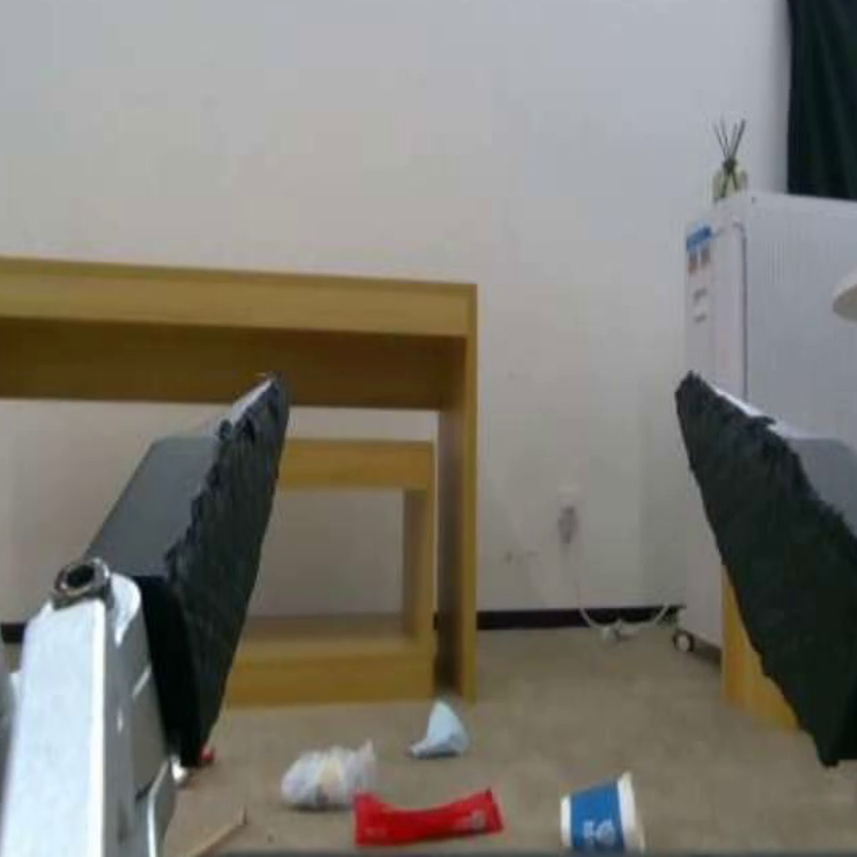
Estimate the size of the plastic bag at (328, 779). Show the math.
Physical size ≈ 15.5 cm
Edges: (282, 787), (375, 771)
Size in pixels = sqrt((375 - 282)^2 + (787 - 771)^2) = 94 px
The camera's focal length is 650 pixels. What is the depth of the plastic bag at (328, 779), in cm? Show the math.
Depth = focal length * physical size / size in pixels = 650 * 15.5 / 94 = 107.2 cm
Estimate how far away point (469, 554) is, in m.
1.570
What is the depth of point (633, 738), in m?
1.373
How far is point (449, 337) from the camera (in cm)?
164.8
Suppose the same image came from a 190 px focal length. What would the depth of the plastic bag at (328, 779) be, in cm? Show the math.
Depth = focal length * physical size / size in pixels = 190 * 15.5 / 94 = 31.3 cm
